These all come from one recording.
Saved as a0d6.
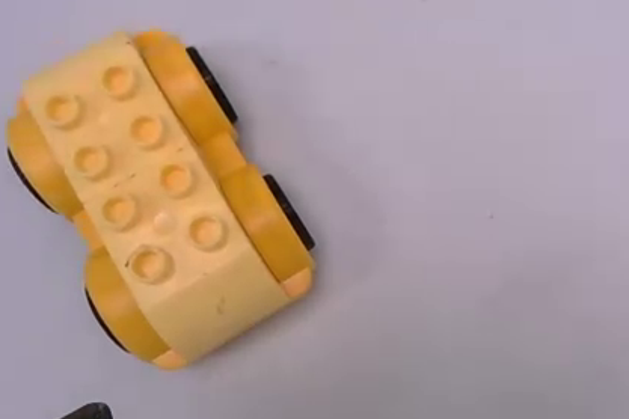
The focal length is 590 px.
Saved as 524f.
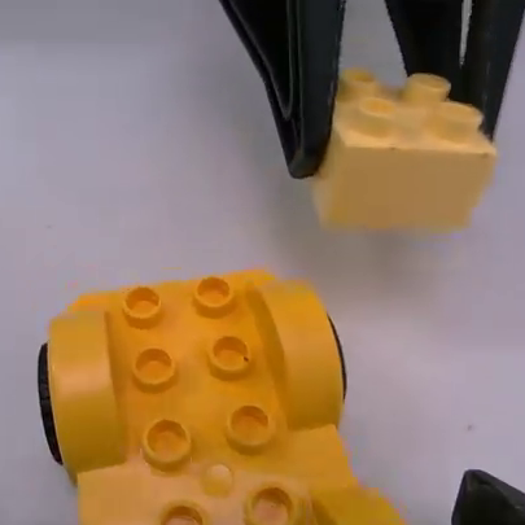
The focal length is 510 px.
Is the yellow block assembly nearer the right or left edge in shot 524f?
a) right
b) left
a
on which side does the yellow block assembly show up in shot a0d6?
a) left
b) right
a
